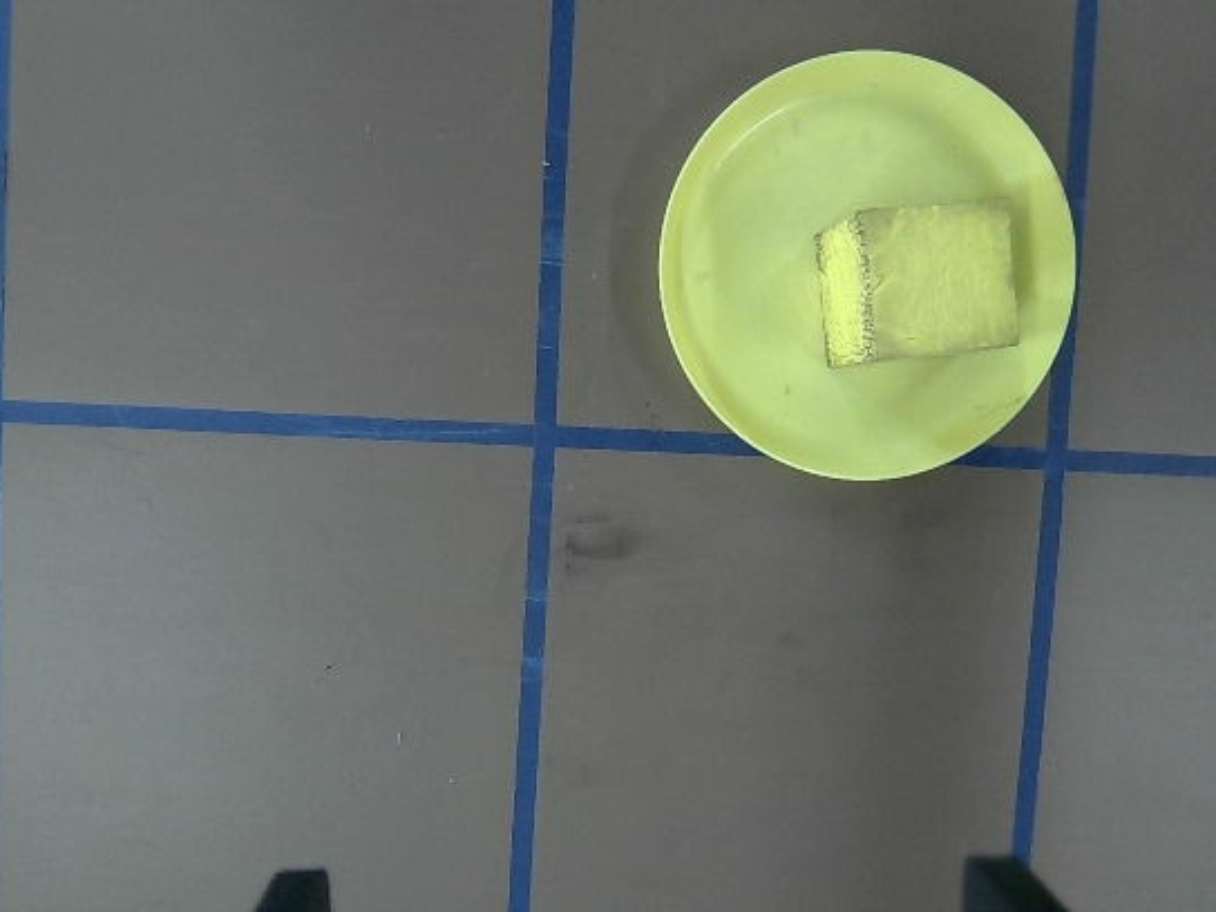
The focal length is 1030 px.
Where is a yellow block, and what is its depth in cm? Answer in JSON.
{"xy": [924, 285], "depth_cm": 40.7}
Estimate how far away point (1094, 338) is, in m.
0.476
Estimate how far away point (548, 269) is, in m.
0.461
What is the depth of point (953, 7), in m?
0.461
